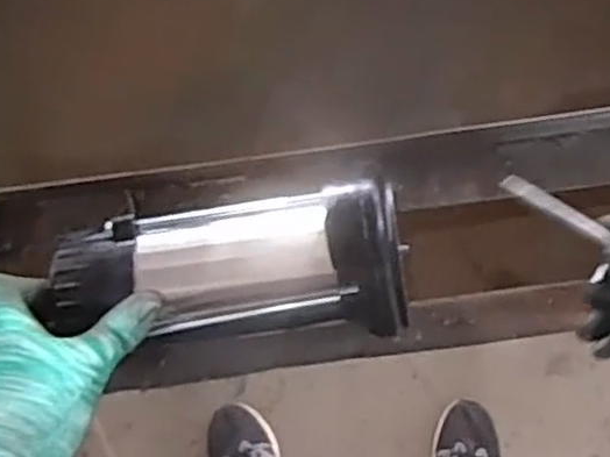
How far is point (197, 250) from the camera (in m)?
0.482
